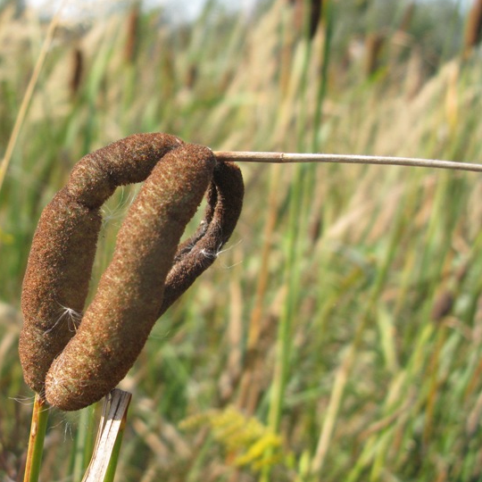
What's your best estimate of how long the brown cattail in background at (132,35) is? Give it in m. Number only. 0.14
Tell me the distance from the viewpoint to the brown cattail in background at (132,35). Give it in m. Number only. 2.37
